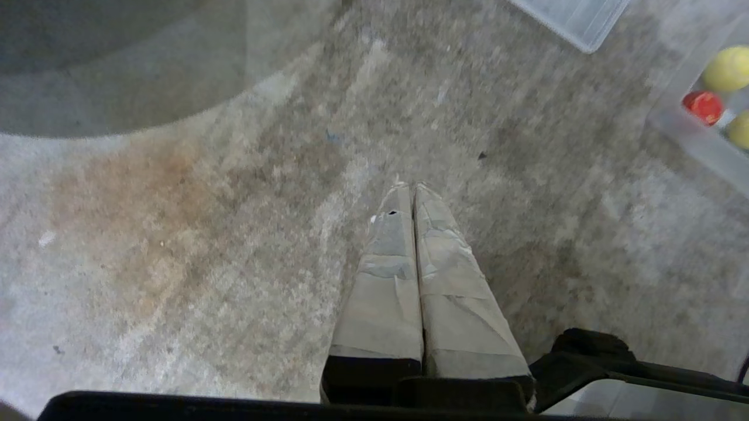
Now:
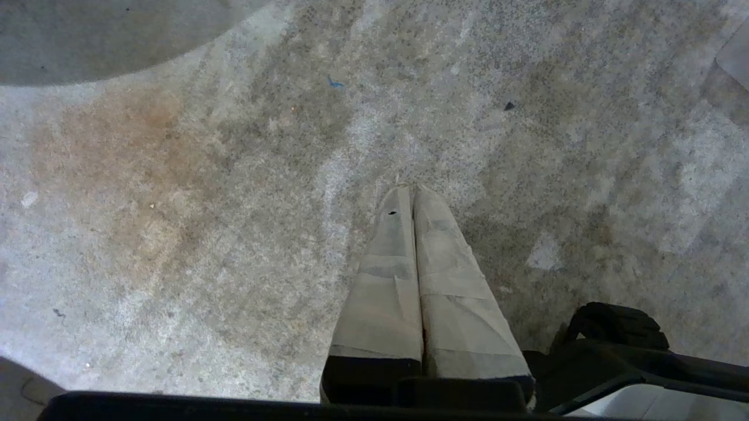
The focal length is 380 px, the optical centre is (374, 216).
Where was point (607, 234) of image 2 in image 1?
[576, 267]
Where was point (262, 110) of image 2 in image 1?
[268, 158]
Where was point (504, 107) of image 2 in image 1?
[478, 157]
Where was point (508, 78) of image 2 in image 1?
[479, 133]
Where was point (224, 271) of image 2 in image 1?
[225, 306]
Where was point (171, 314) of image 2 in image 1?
[170, 350]
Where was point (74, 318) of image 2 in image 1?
[73, 355]
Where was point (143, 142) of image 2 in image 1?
[159, 187]
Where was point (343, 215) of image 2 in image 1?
[337, 251]
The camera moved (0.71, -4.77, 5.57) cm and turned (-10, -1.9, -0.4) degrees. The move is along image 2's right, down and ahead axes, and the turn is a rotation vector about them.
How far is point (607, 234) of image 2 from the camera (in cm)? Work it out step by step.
Same point in image 1: (576, 267)
Lens distortion: small
Without the rotation = (576, 267) rotated by (10, 1.9, 0.4) degrees = (591, 202)
Shift in y = 202 - 234 = -32 px
Pixels from centre = 202 - 216 = -14 px
Depth = (focal length * move down - pixels from centre * move ahead) / shift = (380 * (-4.77) - (-14) * 5.57) / (-32) = (-1812.6 - (-77.98)) / (-32) = -1734.62 / (-32) = 54.2 cm
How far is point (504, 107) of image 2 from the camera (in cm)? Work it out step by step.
Same point in image 1: (478, 157)
Lens distortion: small
Without the rotation = (478, 157) rotated by (10, 1.9, 0.4) degrees = (497, 86)
Shift in y = 86 - 107 = -21 px
Pixels from centre = 86 - 216 = -130 px
Depth = (focal length * move down - pixels from centre * move ahead) / shift = (380 * (-4.77) - (-130) * 5.57) / (-21) = (-1812.6 - (-724.1)) / (-21) = -1088.5 / (-21) = 51.8 cm
